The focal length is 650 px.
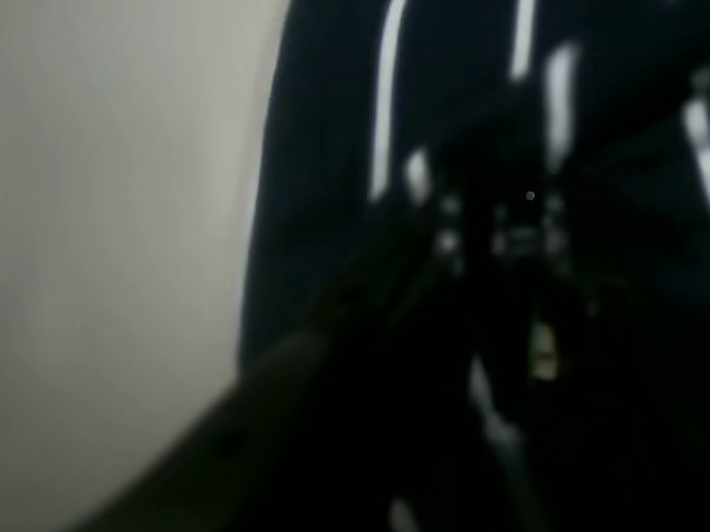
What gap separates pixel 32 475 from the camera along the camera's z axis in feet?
0.47

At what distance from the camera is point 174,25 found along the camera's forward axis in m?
0.13

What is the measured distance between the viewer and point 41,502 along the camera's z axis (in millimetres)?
142

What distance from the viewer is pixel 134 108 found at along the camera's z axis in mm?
130

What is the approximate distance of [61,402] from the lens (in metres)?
0.14

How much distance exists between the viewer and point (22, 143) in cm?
14.8

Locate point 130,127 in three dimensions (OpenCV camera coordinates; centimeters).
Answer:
(-4.0, -2.6, 13.1)

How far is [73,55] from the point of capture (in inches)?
5.48

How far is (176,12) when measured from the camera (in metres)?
0.13

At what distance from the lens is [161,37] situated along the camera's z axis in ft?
0.42
